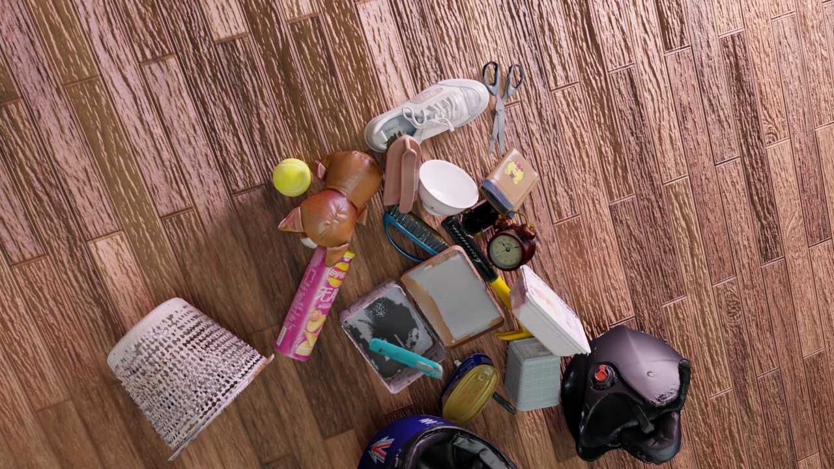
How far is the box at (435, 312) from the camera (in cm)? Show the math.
Edges: (362, 356), (482, 279)
Real span across the line of sight ≈ 26.2 cm
Span in the image = sqrt((482 - 362)^2 + (356 - 279)^2) = 143 px
Focal length ≈ 600 px
Distance from the camera = focal length * real span / span in the image = 600 * 26.2 / 143 = 109.9 cm
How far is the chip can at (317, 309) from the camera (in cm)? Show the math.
Edges: (347, 250), (298, 360)
Real span across the line of sight ≈ 21.5 cm
Span in the image = sqrt((347 - 298)^2 + (360 - 250)^2) = 120 px
Distance from the camera = focal length * real span / span in the image = 600 * 21.5 / 120 = 107.5 cm
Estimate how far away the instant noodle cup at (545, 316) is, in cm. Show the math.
Edges: (516, 280), (590, 352)
Real span across the line of sight ≈ 19.3 cm
Span in the image = sqrt((590 - 516)^2 + (352 - 280)^2) = 103 px
Distance from the camera = focal length * real span / span in the image = 600 * 19.3 / 103 = 112.4 cm
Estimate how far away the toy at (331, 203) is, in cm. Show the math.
Edges: (361, 151), (310, 247)
Real span across the line of sight ≈ 18.5 cm
Span in the image = sqrt((361 - 310)^2 + (247 - 151)^2) = 109 px
Distance from the camera = focal length * real span / span in the image = 600 * 18.5 / 109 = 101.8 cm
